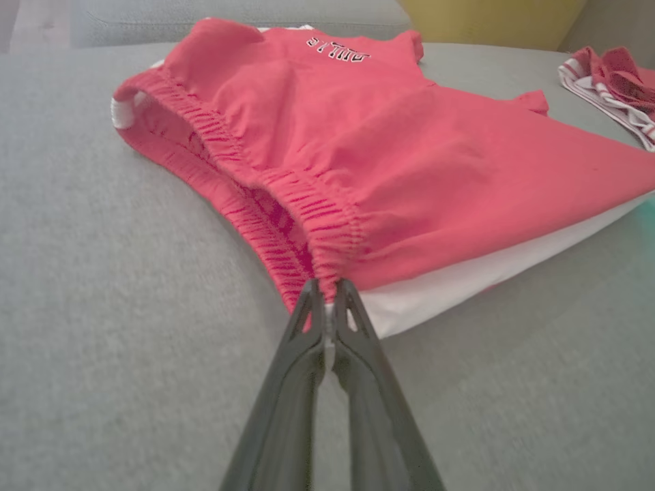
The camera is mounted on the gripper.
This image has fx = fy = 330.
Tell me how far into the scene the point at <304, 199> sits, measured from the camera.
13.6 cm
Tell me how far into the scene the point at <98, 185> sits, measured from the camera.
18.1 cm
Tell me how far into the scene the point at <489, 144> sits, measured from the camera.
22.4 cm
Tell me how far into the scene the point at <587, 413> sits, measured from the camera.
15.9 cm
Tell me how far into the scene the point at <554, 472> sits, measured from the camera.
14.2 cm
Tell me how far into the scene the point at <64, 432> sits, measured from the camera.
11.4 cm
